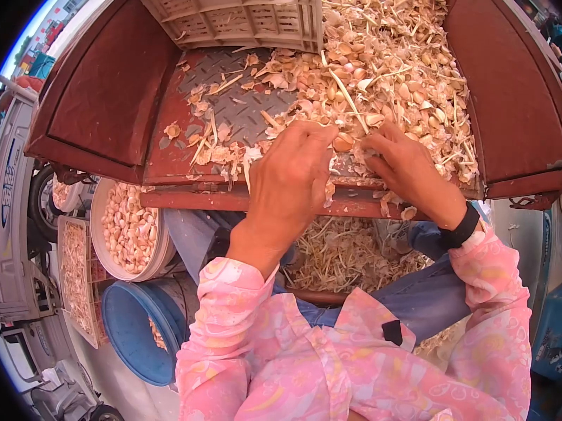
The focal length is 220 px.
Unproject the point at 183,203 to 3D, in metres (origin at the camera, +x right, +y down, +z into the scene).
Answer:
(-0.153, -0.012, 0.316)

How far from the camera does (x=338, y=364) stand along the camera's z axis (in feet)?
0.641

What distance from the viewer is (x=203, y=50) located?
1.146 ft

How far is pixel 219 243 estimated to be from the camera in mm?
240

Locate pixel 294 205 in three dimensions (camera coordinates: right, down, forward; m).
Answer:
(0.011, -0.004, 0.178)

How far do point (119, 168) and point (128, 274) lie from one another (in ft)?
1.082

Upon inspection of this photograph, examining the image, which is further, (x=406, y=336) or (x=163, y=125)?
(x=163, y=125)

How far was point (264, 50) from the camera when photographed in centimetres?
32.9

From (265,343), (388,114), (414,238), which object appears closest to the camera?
(388,114)

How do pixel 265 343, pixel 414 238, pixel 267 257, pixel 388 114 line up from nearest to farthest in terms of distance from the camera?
pixel 267 257, pixel 388 114, pixel 265 343, pixel 414 238

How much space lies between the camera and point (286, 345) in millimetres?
290

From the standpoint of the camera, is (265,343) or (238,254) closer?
(238,254)

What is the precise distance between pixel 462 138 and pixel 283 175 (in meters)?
0.345

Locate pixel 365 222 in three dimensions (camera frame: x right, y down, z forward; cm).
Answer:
(26.9, 3.8, 64.9)

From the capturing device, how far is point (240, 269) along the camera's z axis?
19.4cm

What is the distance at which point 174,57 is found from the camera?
1.077ft

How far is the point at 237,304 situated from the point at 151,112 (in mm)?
347

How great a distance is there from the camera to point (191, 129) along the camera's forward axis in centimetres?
32.8

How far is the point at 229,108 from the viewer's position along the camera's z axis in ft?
1.069

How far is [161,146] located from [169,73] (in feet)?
0.558

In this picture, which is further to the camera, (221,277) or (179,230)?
(179,230)

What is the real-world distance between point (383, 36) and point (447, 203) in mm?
305

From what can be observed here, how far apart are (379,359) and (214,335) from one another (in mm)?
192
